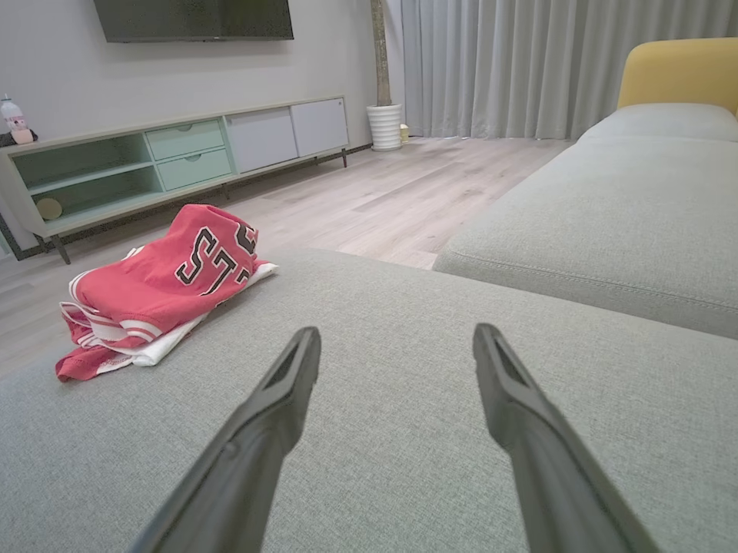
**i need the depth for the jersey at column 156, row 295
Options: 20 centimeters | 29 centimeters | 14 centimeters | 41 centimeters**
41 centimeters

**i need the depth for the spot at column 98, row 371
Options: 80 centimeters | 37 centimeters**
37 centimeters

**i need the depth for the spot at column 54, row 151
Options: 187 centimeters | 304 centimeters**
187 centimeters

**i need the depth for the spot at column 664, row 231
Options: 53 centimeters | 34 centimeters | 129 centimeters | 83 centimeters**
53 centimeters

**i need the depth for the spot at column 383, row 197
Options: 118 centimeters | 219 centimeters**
219 centimeters

